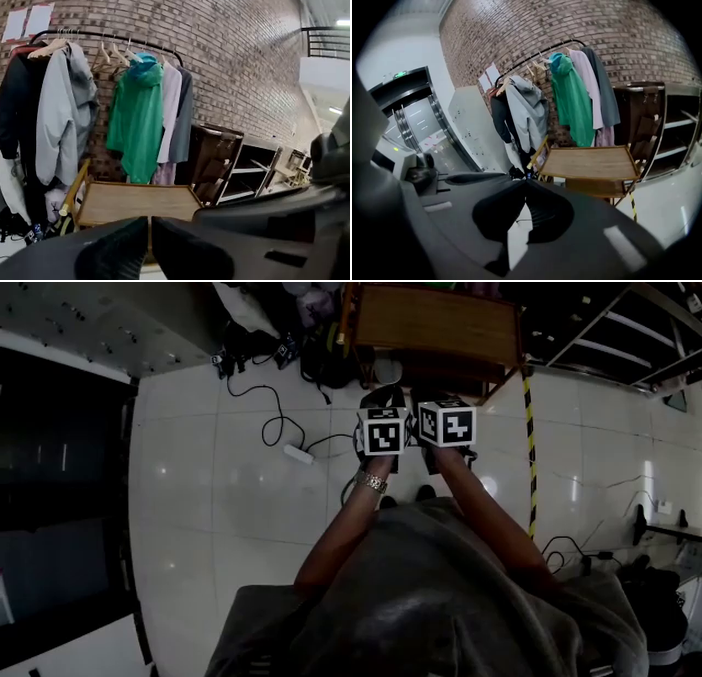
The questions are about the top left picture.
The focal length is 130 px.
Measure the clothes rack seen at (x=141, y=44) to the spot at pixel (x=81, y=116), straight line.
~60.5 centimeters.
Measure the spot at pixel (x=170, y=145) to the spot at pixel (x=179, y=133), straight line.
~9.0 centimeters.
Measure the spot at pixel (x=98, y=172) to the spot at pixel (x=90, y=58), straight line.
~95.2 centimeters.
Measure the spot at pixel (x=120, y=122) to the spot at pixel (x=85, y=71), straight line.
~42.6 centimeters.
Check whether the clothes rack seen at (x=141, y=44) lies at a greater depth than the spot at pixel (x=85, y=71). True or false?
True.
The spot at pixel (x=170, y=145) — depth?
~73.9 centimeters.
